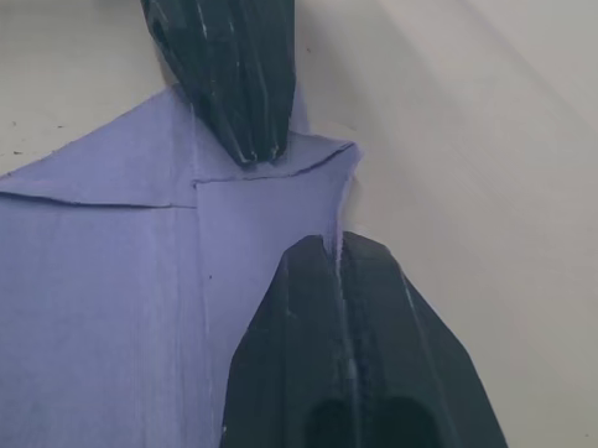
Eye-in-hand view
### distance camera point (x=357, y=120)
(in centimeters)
13.3

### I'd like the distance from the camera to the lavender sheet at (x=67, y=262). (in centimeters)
9.5

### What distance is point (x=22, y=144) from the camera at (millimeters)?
115

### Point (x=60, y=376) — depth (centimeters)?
8.4

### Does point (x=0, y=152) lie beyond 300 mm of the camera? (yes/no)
no

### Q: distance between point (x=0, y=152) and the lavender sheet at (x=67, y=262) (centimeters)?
4.0

